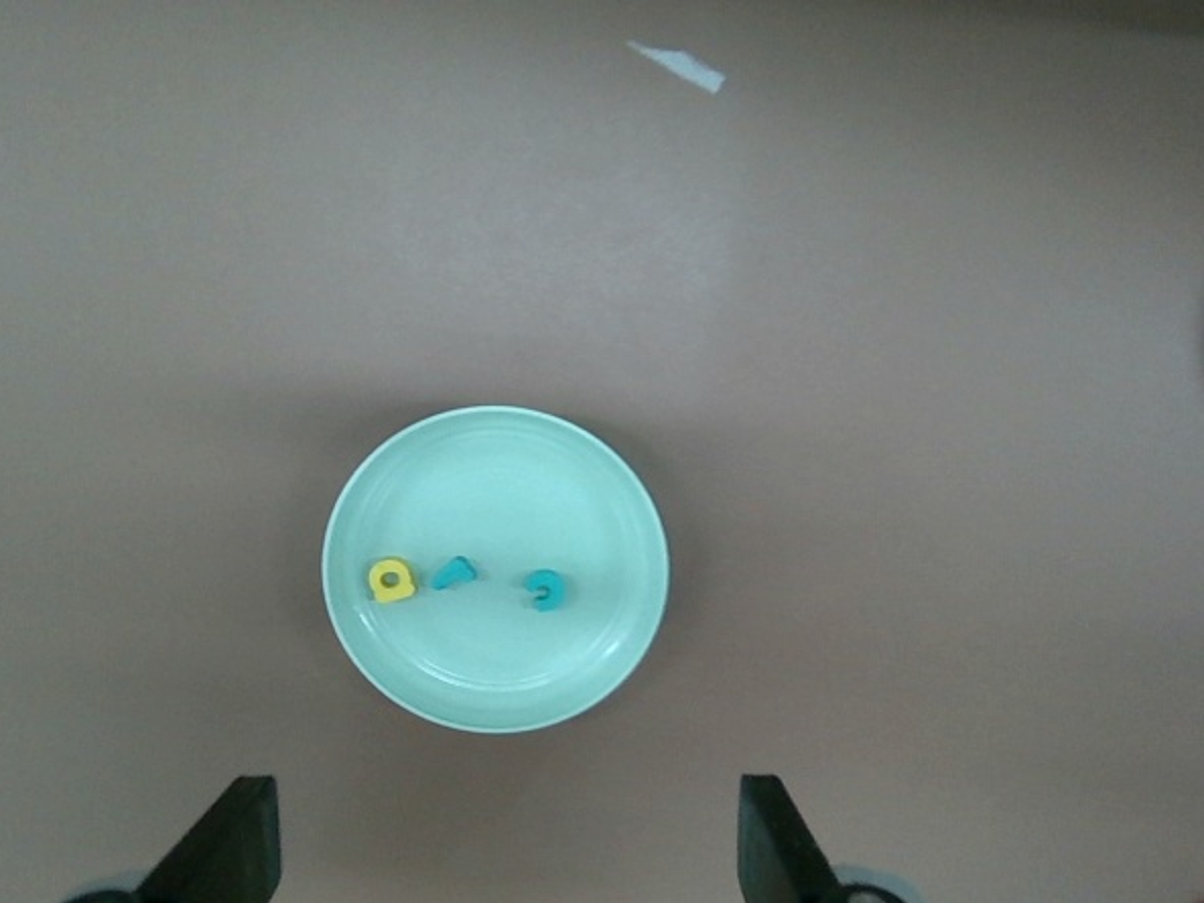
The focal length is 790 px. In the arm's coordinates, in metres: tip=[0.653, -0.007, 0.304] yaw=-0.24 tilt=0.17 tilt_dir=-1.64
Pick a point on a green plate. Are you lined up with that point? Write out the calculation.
Green plate: pixel (510, 488)
Spot straight below the gripper: (526, 472)
Error right in the picture ≈ -0.009 m
Error up in the picture ≈ -0.008 m
Picture right, in the arm's axes = (cos(yaw), sin(yaw)) = (cos(-0.24), sin(-0.24)) = (0.971, -0.238)
Picture up, in the arm's axes = (-sin(yaw), cos(yaw)) = (0.238, 0.971)
Move = error right × picture right + error up × picture up = -0.009 × (0.971, -0.238) + (-0.008) × (0.238, 0.971) = (-0.011, -0.006) m
New position = tip + move = (0.653, -0.007) + (-0.011, -0.006) = (0.642, -0.013) m
Length of the move = √((-0.011)² + (-0.006)²) = 0.013 m
Lined up (within 0.02 m)? 0.013 < 0.02, so yes
